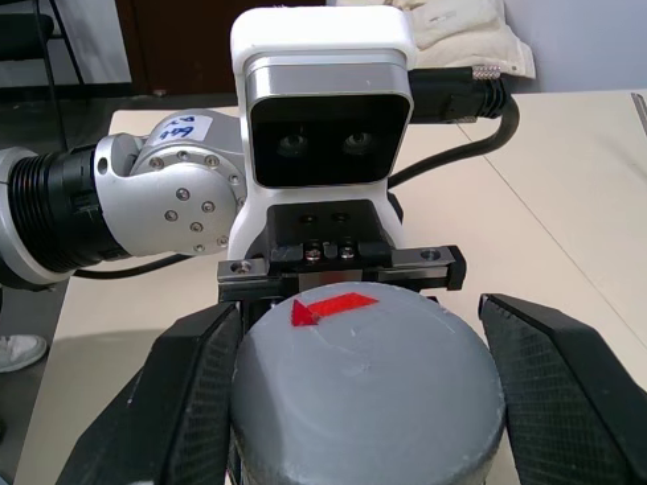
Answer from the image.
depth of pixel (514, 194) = 524 millimetres
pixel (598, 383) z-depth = 67 millimetres
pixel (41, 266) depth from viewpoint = 235 millimetres
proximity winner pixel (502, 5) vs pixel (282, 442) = Pixel (282, 442)
